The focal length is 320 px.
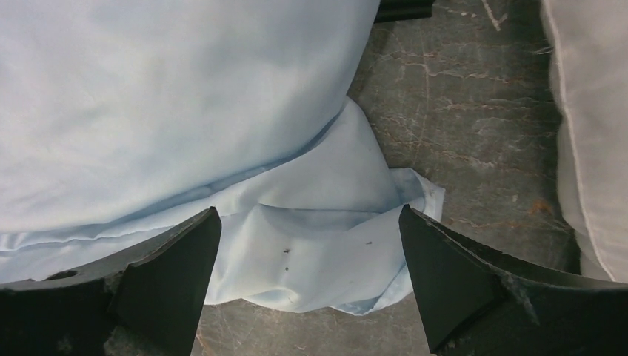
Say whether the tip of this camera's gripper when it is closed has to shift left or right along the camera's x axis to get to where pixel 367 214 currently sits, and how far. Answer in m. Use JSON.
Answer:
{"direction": "right", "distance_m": 0.036}

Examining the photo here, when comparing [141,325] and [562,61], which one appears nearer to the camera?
[141,325]

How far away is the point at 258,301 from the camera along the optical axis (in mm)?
202

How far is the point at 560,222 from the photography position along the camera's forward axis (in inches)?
9.69

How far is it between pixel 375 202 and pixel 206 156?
0.344 ft

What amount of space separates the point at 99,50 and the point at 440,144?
21.5 centimetres

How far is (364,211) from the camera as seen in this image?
19.9cm

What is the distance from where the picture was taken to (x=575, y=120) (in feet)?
0.55

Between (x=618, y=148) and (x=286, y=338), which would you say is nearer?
(x=618, y=148)

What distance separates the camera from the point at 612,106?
0.15 m

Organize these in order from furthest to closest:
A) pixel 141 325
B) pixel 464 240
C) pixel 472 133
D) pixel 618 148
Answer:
pixel 472 133 → pixel 618 148 → pixel 464 240 → pixel 141 325

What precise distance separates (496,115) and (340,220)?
0.14m

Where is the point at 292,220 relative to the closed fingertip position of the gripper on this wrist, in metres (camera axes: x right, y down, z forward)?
(-0.010, 0.007, 0.034)

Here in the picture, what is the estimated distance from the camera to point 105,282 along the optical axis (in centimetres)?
6.8

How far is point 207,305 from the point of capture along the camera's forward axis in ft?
0.78

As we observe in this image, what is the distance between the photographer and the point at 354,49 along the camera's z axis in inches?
6.43

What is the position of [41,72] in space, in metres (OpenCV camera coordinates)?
(-0.134, -0.053, 0.158)

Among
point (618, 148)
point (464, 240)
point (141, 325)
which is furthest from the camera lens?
point (618, 148)

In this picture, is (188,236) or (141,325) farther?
(188,236)

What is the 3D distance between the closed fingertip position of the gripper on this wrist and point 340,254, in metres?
0.05

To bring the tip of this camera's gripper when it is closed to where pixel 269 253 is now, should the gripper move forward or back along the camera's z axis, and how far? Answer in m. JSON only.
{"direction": "forward", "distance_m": 0.029}

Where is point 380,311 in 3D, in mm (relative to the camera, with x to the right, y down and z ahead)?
(52, 102, 247)

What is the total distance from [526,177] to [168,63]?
25.3 cm

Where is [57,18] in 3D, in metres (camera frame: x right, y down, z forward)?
(-0.119, -0.075, 0.149)

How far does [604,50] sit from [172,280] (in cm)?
20.3

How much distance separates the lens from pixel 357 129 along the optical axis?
0.20 metres

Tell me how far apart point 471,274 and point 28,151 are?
0.22 m
